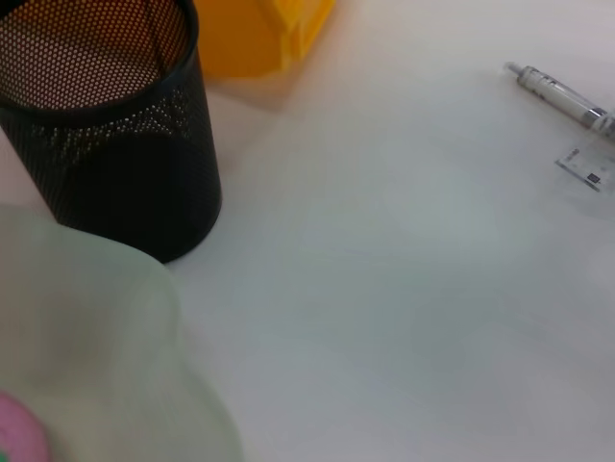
Along the camera's viewing axis, point <33, 174> is 233 mm out.
Checking point <272, 253> against point <160, 415>, the one with less depth is point <160, 415>.
Point <105, 290> and point <160, 415> are 52 mm apart.
